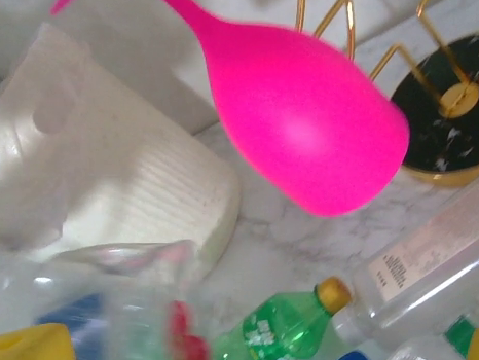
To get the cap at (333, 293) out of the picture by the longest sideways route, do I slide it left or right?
left
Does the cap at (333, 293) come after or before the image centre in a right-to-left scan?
before
